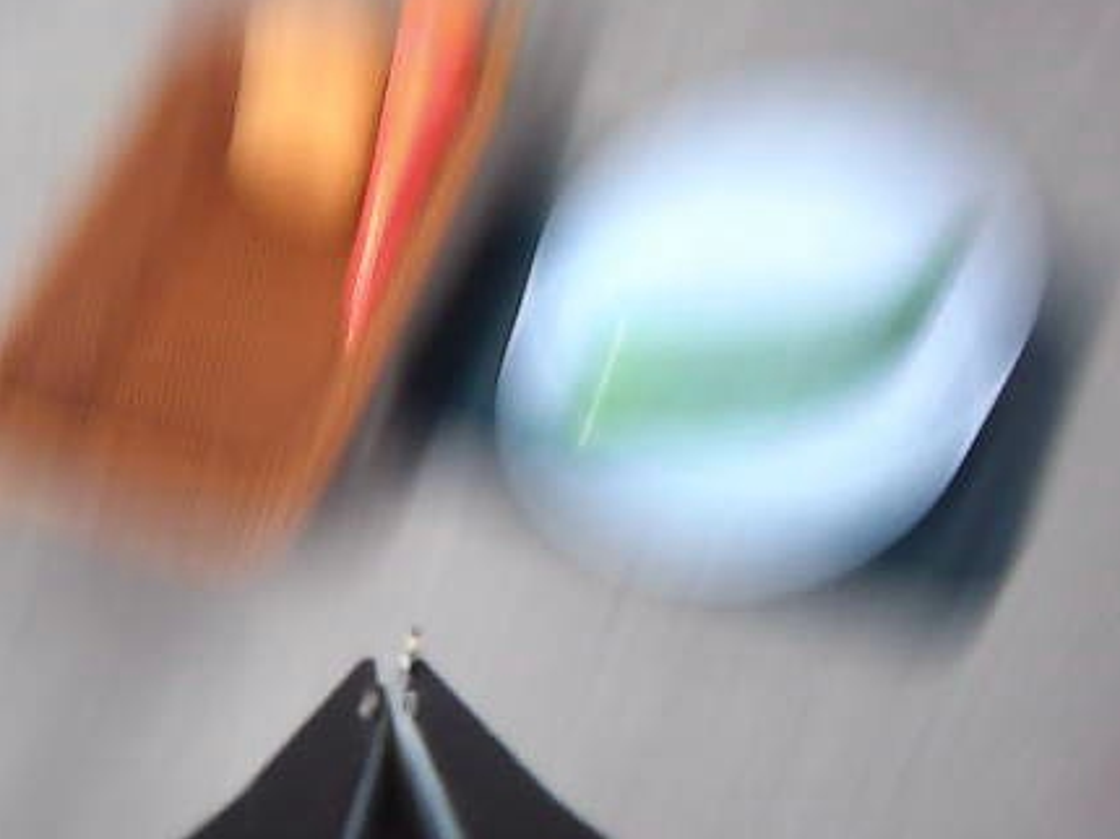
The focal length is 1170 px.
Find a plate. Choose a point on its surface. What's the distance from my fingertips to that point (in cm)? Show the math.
Where the fingertips would meet: at (400, 744), depth ~ 12.3 cm
Plate: at (764, 506), depth ~ 48.2 cm
Forward = object depth - fingertip depth = 48.2 - 12.3 = 35.9 cm
Right of the fingertips ~ 15.2 cm
Down from the fingertips ~ -1.2 cm
Total distance = sqrt(forward**2 + right**2 + down**2) = sqrt(35.9**2 + 15.2**2 + (-1.2)**2) = 39.0 cm
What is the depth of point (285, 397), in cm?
56.5
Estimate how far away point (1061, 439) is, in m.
0.472
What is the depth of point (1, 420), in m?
0.536
